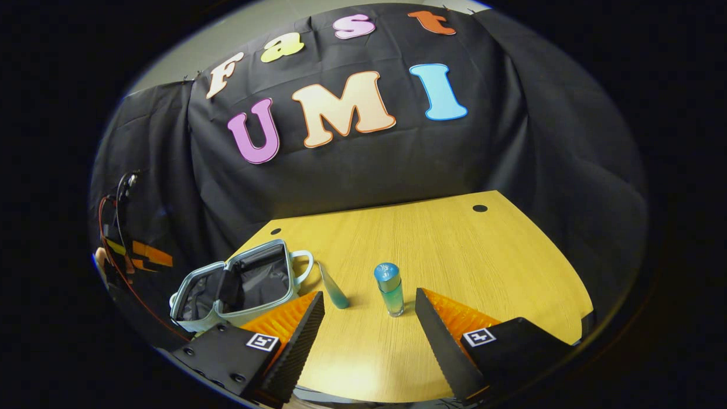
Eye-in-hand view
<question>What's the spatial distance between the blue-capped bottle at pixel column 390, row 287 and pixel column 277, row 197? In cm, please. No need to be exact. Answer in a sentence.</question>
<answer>The estimated distance from pixel column 277, row 197 to the blue-capped bottle at pixel column 390, row 287 is 79 centimeters.</answer>
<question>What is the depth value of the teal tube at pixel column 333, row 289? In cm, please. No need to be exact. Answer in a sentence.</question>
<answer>Looking through the camera, the teal tube at pixel column 333, row 289 is about 32 centimeters away.</answer>
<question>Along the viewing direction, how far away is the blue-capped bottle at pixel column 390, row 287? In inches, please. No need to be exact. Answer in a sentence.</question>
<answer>From the viewpoint of this photo, the blue-capped bottle at pixel column 390, row 287 is 10 inches away.</answer>
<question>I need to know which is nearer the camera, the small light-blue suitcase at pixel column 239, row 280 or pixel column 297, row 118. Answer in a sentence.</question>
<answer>Of the small light-blue suitcase at pixel column 239, row 280 and pixel column 297, row 118, nearest the camera position is the small light-blue suitcase at pixel column 239, row 280.</answer>
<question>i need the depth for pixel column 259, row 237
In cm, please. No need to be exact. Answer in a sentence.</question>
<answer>Seen from the camera, pixel column 259, row 237 lies at a depth of 79 centimeters.</answer>
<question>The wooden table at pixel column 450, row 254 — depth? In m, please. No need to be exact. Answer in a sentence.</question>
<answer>The camera is separated from the wooden table at pixel column 450, row 254 by 0.43 meters.</answer>
